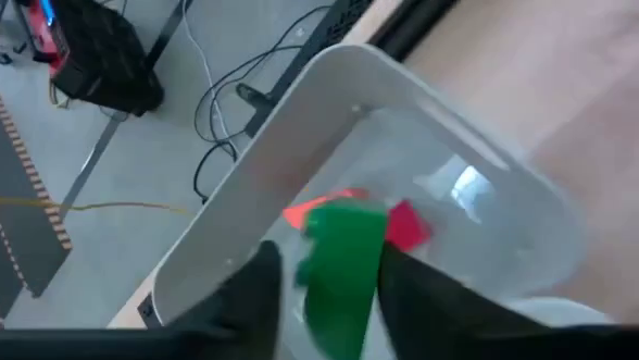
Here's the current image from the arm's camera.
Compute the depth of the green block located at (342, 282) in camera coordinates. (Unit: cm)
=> 9.5 centimeters
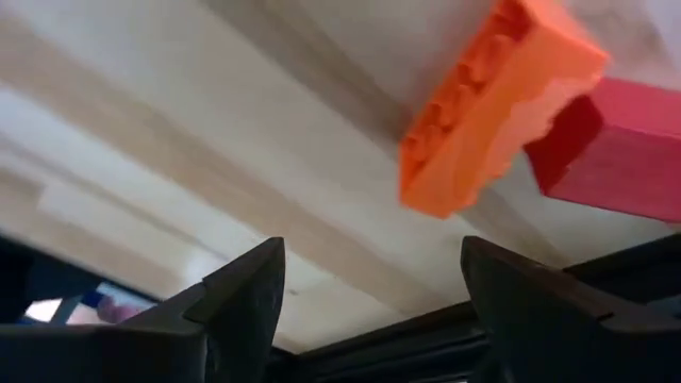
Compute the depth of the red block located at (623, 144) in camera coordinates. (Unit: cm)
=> 9.2 centimeters
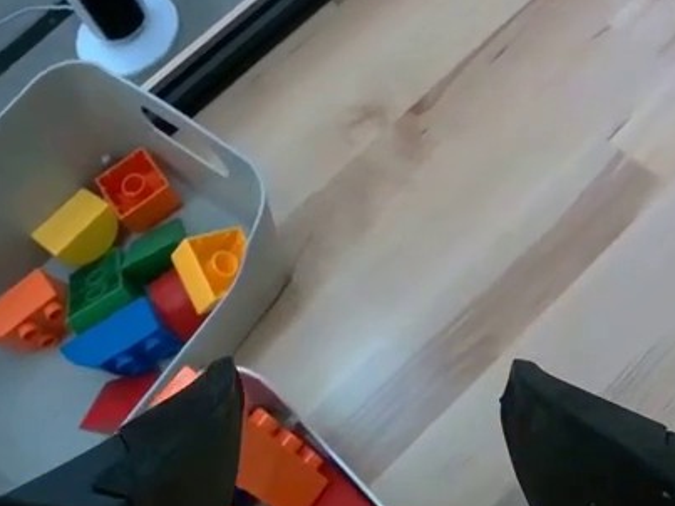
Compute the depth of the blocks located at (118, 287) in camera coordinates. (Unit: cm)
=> 26.3 centimeters
